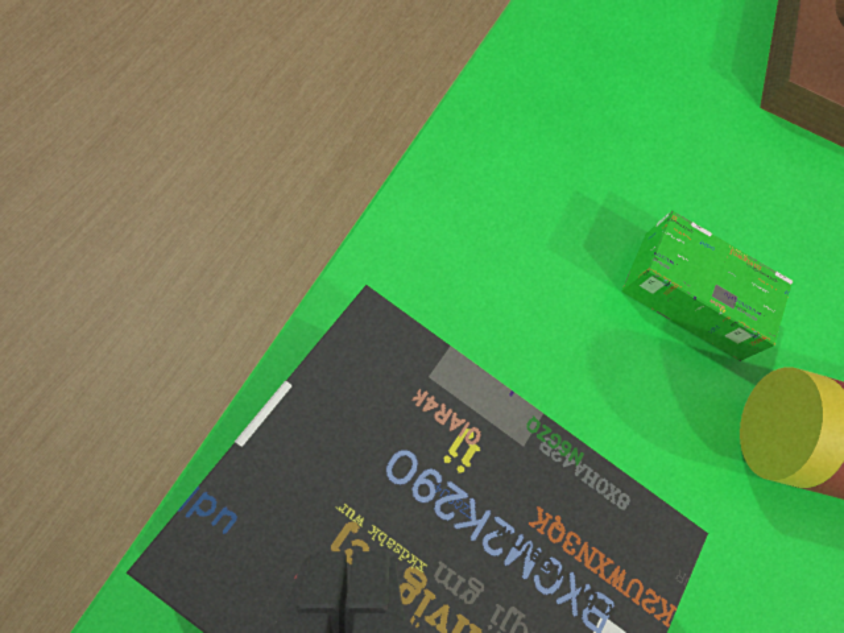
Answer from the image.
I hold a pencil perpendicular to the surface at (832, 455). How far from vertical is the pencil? 40 degrees.
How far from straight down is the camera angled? 25 degrees.
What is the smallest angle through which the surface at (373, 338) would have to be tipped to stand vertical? 90 degrees.
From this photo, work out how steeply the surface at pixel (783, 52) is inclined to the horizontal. 90 degrees.
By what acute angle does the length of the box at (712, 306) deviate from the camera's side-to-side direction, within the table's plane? 28 degrees.
